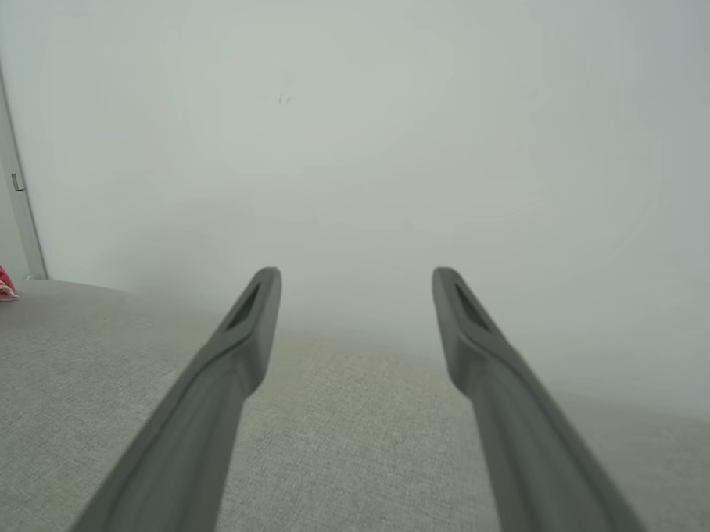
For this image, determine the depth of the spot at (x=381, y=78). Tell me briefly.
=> The spot at (x=381, y=78) sits 47.3cm from the camera.
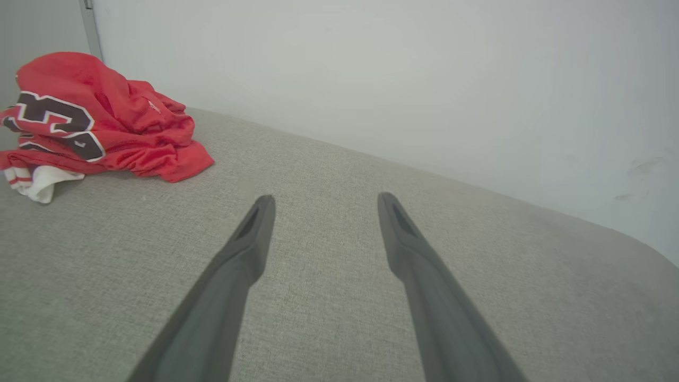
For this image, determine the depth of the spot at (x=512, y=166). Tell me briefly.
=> The spot at (x=512, y=166) sits 64.9cm from the camera.
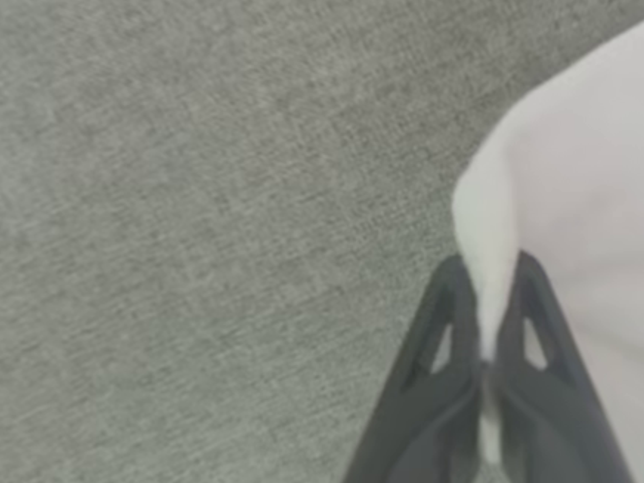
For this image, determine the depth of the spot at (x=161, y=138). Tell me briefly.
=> The spot at (x=161, y=138) sits 14.8cm from the camera.
